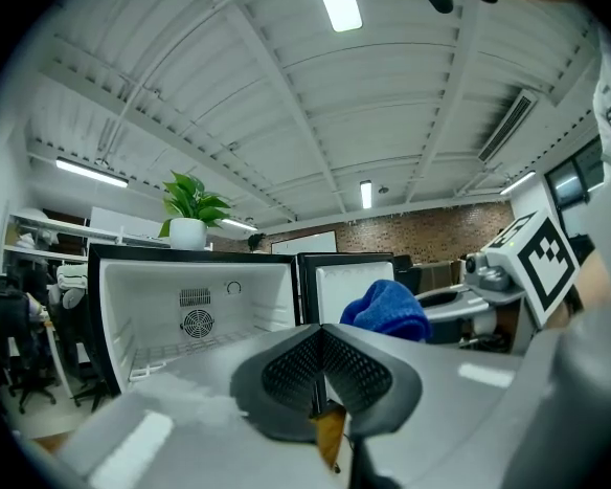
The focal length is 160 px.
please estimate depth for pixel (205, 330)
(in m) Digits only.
0.39
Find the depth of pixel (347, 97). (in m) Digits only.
1.27
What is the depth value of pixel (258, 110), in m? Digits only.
1.42
